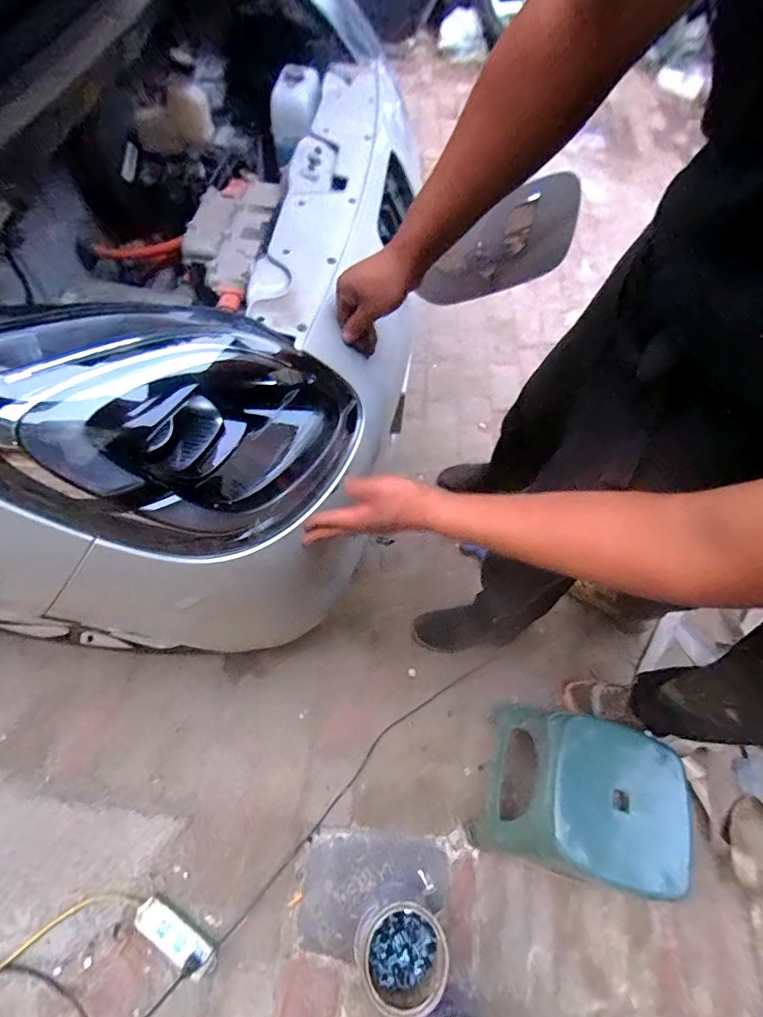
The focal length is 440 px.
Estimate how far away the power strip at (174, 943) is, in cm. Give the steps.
Edges: (141, 905), (209, 970)
Real size ≈ 18.4 cm
Size in the image = sqrt((209 - 141)^2 + (970 - 905)^2) = 94 px
Depth = focal length * real size / size in the image = 440 * 18.4 / 94 = 86.1 cm
